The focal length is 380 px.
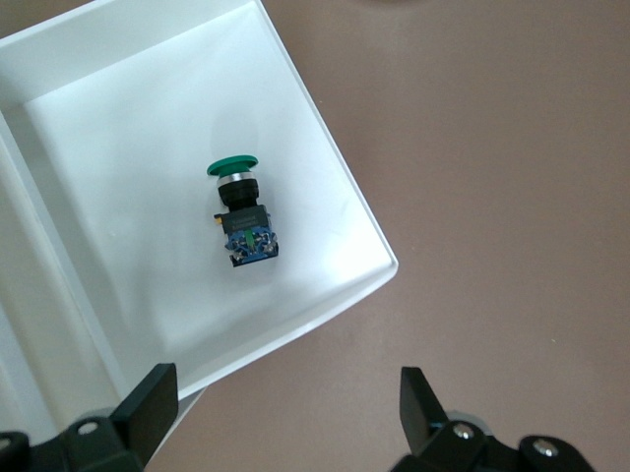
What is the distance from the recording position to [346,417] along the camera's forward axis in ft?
1.207

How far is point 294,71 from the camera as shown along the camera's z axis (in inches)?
12.61

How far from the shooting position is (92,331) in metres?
0.298

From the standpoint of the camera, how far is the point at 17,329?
287 millimetres

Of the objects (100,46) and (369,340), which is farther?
(369,340)

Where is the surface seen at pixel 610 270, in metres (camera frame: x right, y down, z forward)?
(0.298, 0.034, 0.383)

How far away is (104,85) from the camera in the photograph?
1.035ft

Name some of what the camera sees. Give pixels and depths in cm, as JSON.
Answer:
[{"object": "green button", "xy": [240, 211], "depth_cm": 28.1}]

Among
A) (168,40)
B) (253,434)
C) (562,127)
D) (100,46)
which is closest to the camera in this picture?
(100,46)

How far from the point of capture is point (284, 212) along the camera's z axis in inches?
12.21

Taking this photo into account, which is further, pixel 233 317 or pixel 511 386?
pixel 511 386

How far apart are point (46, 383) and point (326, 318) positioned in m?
0.221

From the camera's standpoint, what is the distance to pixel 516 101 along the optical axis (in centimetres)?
39.5

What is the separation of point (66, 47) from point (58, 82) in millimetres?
34

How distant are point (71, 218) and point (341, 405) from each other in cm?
29.2

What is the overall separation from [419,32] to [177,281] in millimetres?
347

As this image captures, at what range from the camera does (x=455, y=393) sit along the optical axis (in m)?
0.372

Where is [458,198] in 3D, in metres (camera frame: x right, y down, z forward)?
(0.143, -0.040, 0.386)
